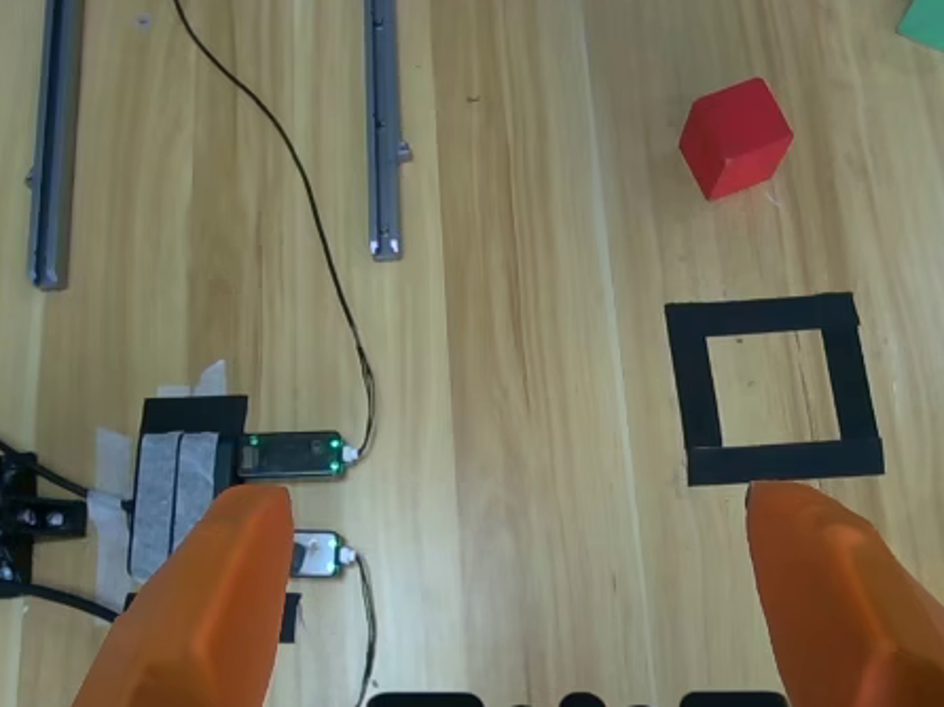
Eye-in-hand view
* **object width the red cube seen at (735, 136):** 2.1 inches
